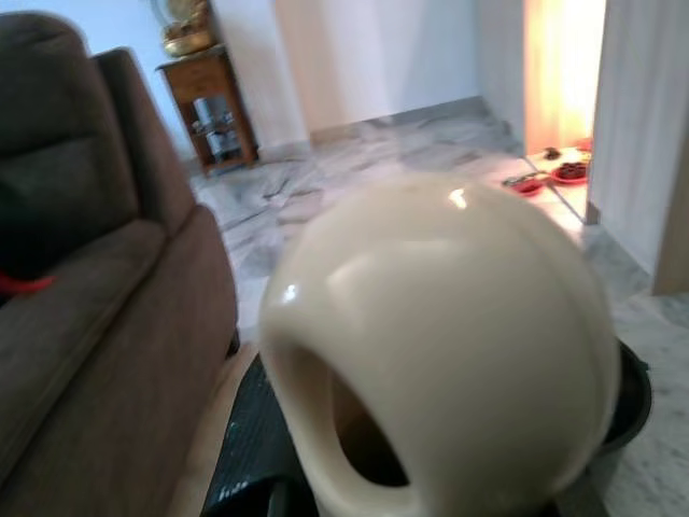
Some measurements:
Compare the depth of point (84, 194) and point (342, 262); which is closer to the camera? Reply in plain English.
Comparing point (84, 194) and point (342, 262), the smaller distance from the camera belongs to point (342, 262).

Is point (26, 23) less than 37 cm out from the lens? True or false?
false

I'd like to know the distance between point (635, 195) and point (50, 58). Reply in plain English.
As the crow flies, point (635, 195) to point (50, 58) is 136.0 cm.

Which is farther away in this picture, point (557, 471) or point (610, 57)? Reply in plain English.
In terms of distance to the camera, between point (557, 471) and point (610, 57) the larger belongs to point (610, 57).

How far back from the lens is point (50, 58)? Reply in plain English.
Measured from the camera, point (50, 58) is 80.0 cm away.

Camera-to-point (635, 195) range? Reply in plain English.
Point (635, 195) lies at roughly 113.4 cm from the camera.

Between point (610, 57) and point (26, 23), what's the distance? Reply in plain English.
The 3D distance between point (610, 57) and point (26, 23) comes to 133.4 cm.

